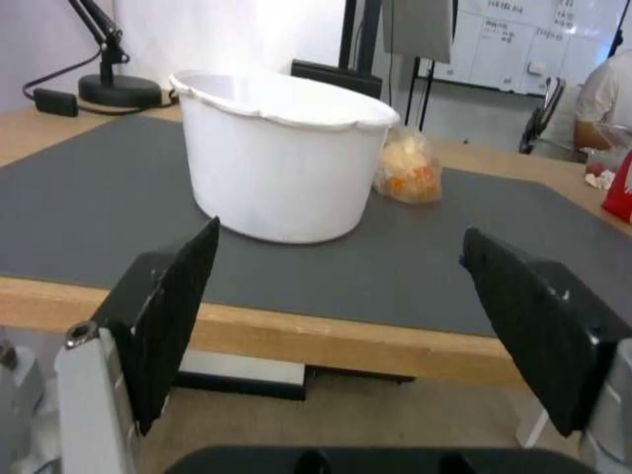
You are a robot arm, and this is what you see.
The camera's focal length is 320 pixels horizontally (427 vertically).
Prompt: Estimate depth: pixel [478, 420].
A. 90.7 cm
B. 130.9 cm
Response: B

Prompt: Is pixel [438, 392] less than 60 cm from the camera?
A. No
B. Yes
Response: A

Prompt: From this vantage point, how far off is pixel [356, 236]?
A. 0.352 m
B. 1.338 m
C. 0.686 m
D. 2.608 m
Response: A

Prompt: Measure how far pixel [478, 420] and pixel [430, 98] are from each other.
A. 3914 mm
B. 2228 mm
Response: B

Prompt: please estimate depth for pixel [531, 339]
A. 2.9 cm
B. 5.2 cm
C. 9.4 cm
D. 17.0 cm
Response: C

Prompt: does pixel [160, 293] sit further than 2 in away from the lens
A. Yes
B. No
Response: A

